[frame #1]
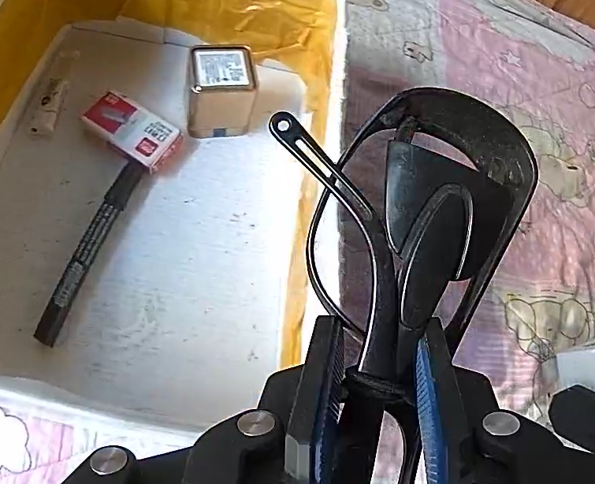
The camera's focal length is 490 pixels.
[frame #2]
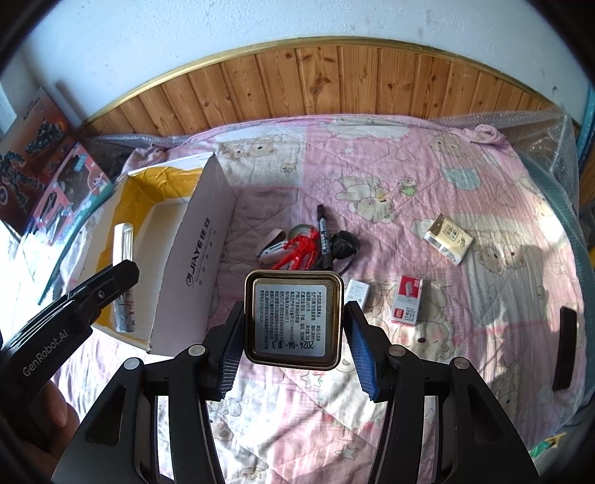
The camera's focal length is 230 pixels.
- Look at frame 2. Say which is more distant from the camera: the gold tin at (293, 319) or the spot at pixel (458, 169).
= spot at pixel (458, 169)
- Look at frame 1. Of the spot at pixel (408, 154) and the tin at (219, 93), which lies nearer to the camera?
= spot at pixel (408, 154)
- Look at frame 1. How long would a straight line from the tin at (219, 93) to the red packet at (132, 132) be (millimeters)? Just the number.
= 68
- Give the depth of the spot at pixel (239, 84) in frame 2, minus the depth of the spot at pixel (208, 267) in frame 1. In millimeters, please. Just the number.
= 139
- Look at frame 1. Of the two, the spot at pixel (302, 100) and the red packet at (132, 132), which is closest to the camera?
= red packet at (132, 132)
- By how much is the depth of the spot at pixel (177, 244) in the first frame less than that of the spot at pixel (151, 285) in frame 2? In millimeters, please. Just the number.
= 57
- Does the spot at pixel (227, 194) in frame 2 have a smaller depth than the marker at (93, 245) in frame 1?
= no
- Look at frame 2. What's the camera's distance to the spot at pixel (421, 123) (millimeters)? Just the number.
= 474
